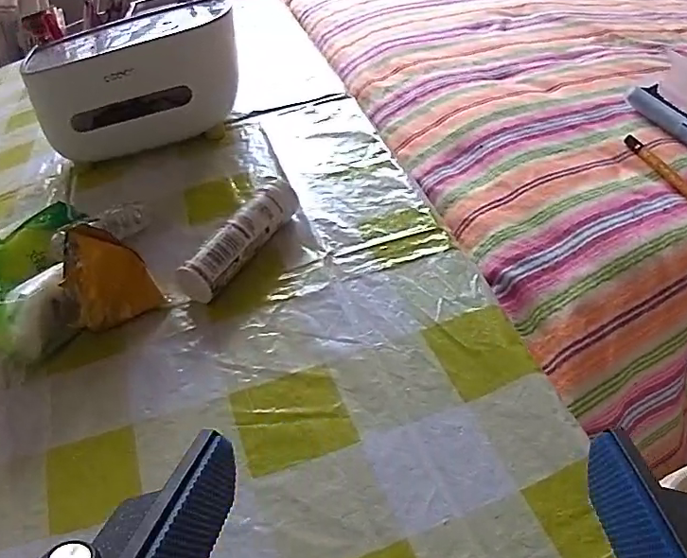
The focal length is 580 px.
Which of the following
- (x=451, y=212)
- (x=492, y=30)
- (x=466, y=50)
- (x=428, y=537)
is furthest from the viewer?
(x=492, y=30)

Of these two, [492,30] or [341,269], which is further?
[492,30]

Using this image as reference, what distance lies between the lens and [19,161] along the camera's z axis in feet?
1.855

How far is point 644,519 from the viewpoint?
80 millimetres

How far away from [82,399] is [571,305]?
30.4 cm

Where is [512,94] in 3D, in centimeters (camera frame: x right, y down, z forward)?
(16.2, -18.2, 53.3)

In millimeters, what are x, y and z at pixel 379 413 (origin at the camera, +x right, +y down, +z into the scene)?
(18, 68, 289)

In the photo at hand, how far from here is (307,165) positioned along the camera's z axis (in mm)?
479

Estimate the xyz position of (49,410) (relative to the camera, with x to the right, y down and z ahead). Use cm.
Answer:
(-17.7, 7.6, 31.0)

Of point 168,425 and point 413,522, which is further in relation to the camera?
point 168,425

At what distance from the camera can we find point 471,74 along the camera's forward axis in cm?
58.2

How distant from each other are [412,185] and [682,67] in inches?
11.82

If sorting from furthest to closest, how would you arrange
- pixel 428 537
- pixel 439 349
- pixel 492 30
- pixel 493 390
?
pixel 492 30 → pixel 439 349 → pixel 493 390 → pixel 428 537

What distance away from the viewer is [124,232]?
422mm

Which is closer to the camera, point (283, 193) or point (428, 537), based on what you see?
point (428, 537)

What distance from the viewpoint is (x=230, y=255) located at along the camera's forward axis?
36.3 cm

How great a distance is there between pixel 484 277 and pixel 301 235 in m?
0.130

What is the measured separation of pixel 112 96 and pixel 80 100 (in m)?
0.029

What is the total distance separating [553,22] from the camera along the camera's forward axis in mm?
701

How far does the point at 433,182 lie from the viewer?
1.545 ft

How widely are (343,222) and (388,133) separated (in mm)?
173

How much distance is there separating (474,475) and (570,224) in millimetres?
209

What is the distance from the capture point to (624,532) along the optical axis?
8.7cm
